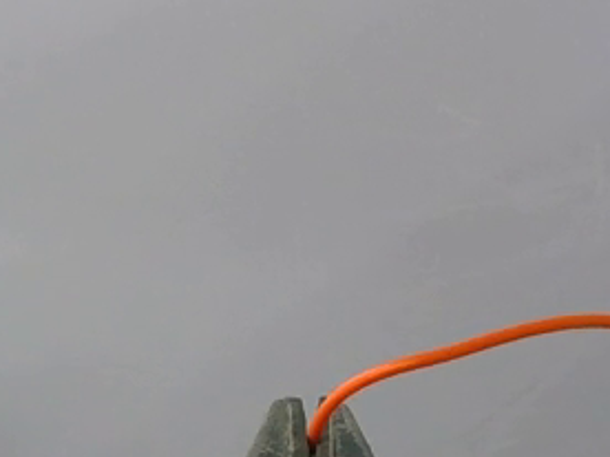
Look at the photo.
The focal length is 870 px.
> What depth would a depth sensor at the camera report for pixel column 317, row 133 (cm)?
71
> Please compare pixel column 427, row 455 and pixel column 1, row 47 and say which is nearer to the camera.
pixel column 1, row 47
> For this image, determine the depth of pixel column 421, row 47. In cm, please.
72
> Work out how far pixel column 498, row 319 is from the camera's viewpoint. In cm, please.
78
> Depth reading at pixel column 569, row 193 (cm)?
77
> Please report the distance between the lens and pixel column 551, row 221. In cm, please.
77
